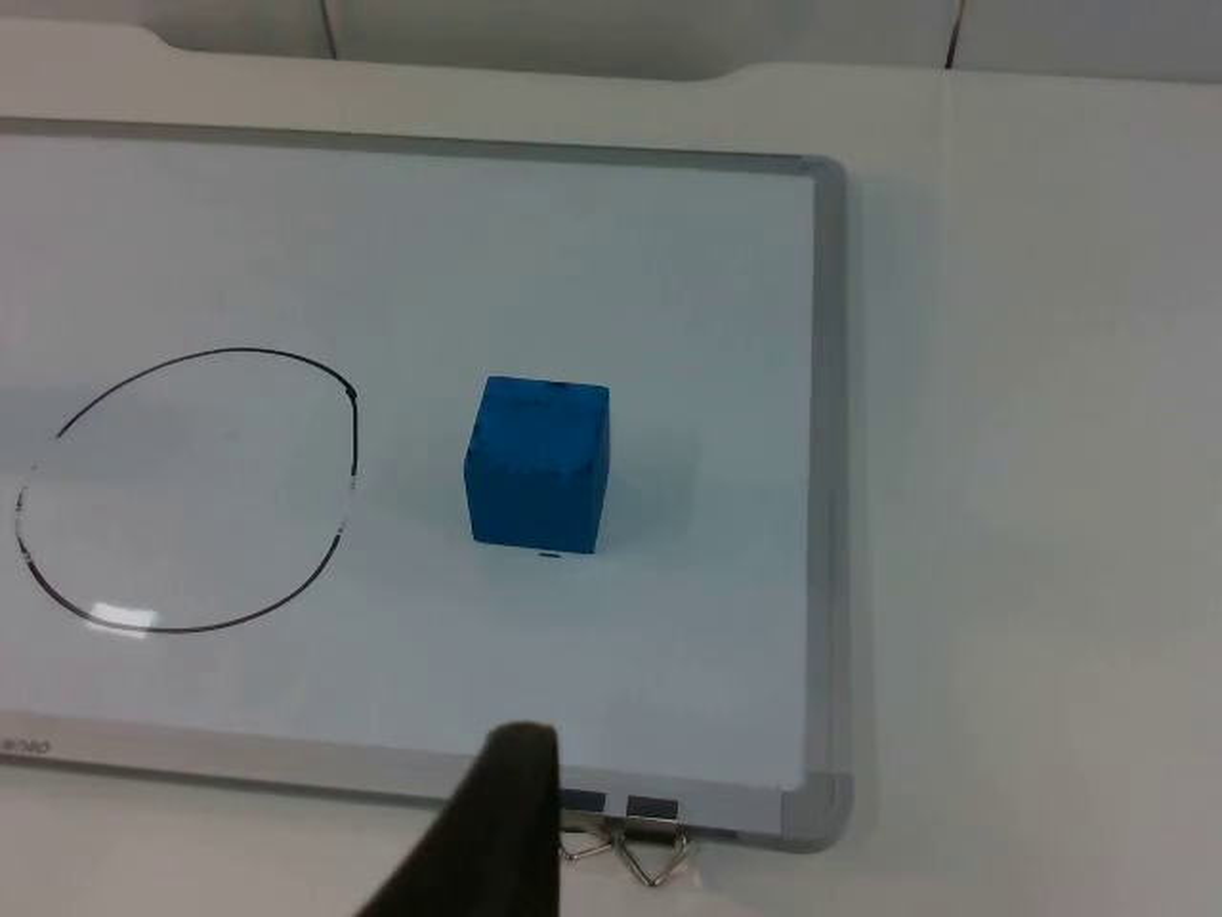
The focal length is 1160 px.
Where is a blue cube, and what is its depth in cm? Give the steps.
Position in the image: (537, 463)
Opposite edges: (528, 547), (544, 381)
Apparent size = √((544 - 528)² + (547 - 381)²) = 167 px
True size ≈ 6.8 cm
Depth = focal length · true size / apparent size = 1160 · 6.8 / 167 = 47.2 cm
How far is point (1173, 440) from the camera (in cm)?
52.2
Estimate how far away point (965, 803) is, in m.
0.414
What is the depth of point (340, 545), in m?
0.487
